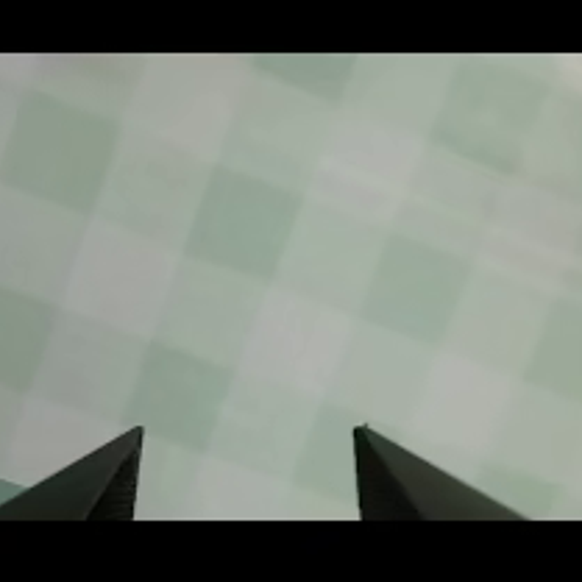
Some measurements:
What is the depth value of the surface at 575,416? In mm, please. Reply in plain English. -> In this image, the depth of the surface at 575,416 is roughly 303 mm.
If I drew a straight line from the surface at 474,324 to the surface at 285,343, how long would it be? In mm, please. Reply in plain English. -> Taking depth into account, the surface at 474,324 and the surface at 285,343 are 86 mm apart.
Distance of the surface at 474,324 from the lens? In mm, please. Reply in plain English. -> Measured from the camera, the surface at 474,324 is 293 mm away.
